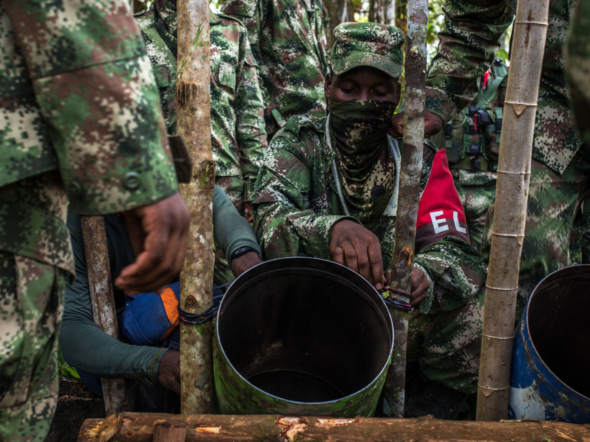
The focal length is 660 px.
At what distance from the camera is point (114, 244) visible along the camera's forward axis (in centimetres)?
306

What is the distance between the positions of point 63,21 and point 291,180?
6.62 ft

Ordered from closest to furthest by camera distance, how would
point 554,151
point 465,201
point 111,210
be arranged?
point 111,210 < point 554,151 < point 465,201

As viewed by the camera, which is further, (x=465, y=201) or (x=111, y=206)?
(x=465, y=201)

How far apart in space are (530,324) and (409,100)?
90 centimetres

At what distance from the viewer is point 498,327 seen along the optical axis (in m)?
2.02

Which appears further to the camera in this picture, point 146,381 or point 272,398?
point 146,381

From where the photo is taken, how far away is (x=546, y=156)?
2488 millimetres

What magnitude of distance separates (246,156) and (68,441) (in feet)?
6.38

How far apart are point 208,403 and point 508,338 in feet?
3.21

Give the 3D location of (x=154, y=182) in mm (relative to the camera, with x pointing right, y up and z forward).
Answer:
(-247, 68, 1187)

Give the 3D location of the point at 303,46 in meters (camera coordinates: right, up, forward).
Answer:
(0.06, 1.25, 4.76)

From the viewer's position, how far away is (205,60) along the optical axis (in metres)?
2.03

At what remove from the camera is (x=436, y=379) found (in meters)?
2.97

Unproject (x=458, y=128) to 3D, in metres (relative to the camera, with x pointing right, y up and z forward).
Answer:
(0.94, 0.53, 3.74)

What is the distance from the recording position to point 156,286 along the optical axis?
4.10 feet

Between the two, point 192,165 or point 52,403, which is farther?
point 192,165

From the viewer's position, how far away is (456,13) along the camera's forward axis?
9.31ft

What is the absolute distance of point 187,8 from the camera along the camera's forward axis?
6.61 feet

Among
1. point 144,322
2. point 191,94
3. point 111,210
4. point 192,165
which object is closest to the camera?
point 111,210

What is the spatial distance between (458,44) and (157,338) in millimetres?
1831

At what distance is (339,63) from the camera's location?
9.68ft

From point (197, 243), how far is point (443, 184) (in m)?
1.47
